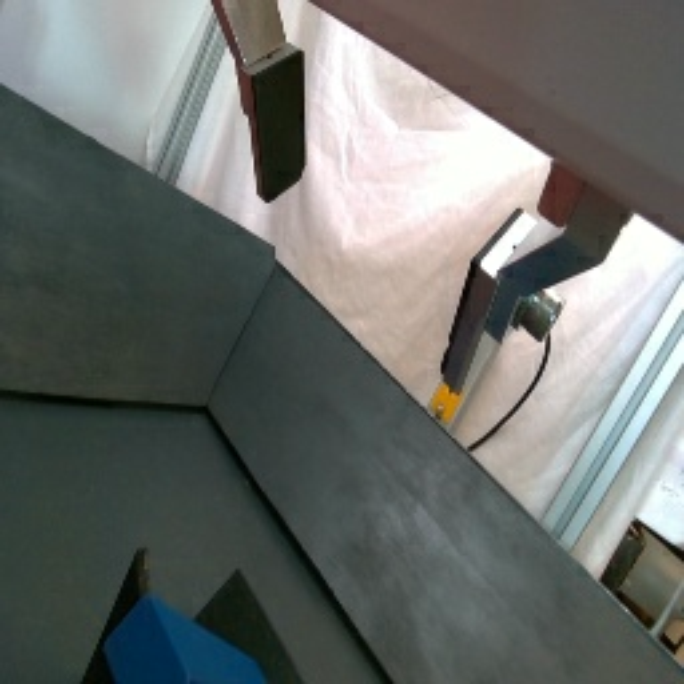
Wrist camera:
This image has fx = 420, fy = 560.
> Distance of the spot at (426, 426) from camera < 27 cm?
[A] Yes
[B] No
[B]
